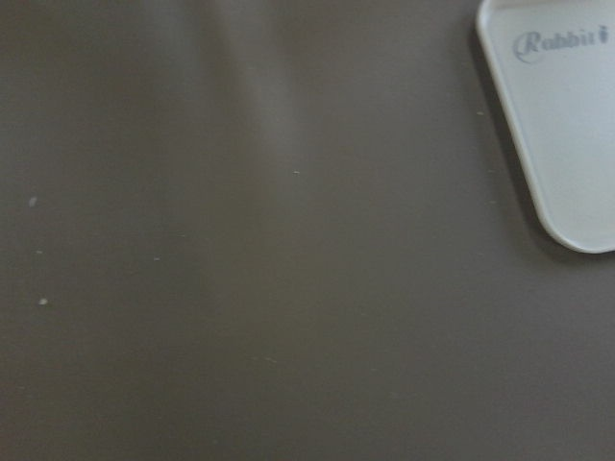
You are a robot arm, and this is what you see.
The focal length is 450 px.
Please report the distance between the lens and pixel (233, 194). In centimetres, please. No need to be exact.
33 centimetres.
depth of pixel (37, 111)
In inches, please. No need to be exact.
13 inches.
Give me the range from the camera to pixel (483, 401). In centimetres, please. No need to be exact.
31 centimetres.
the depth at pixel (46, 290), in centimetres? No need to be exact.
31 centimetres.
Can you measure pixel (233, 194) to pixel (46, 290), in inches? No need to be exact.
6 inches.
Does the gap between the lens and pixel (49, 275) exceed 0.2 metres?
Yes.
